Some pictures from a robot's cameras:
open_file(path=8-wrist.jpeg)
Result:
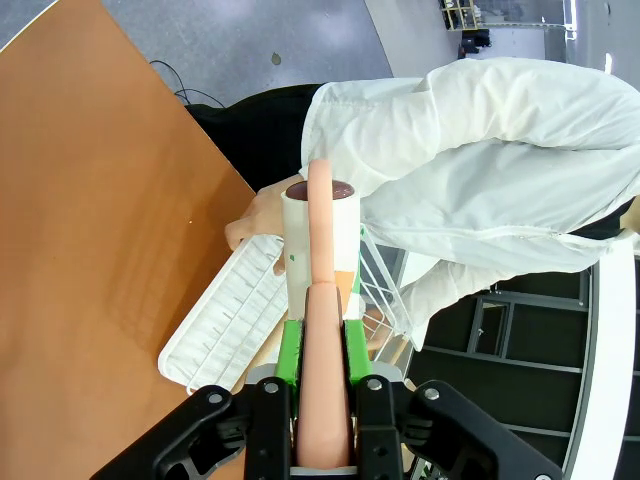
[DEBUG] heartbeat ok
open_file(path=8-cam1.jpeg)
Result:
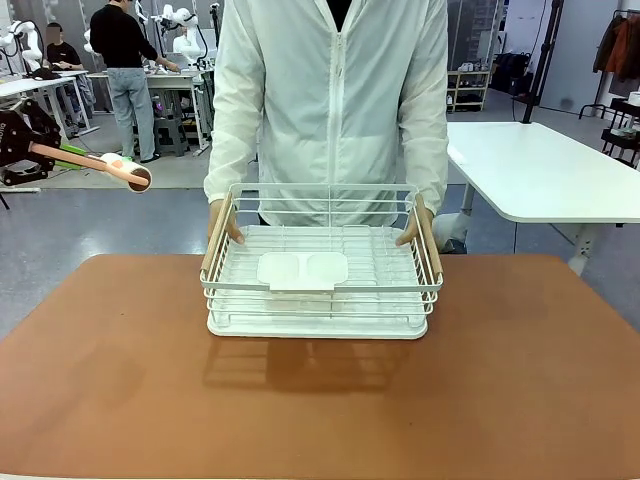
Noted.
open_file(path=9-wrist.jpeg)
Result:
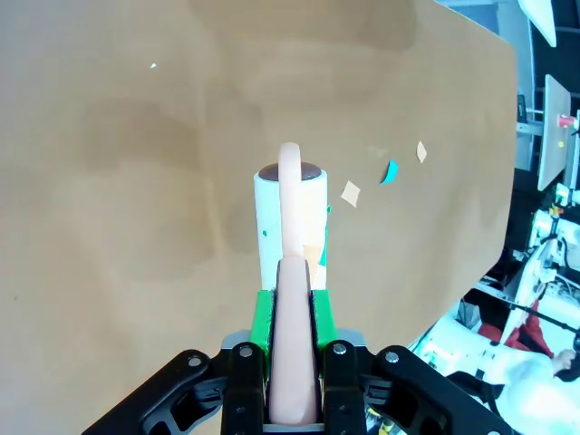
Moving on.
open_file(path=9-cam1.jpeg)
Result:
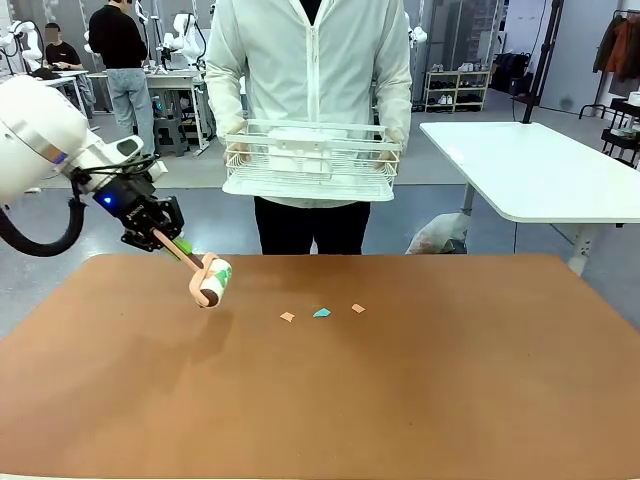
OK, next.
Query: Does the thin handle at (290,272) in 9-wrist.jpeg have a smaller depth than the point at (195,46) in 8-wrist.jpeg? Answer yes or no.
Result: yes
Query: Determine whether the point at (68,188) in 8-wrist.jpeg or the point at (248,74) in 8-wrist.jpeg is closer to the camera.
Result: the point at (68,188) in 8-wrist.jpeg
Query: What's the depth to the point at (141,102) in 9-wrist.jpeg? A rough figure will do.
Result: about 21 cm
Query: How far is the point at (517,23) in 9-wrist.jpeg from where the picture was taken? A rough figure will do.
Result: about 231 cm
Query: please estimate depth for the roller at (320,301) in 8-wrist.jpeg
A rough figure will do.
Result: about 15 cm
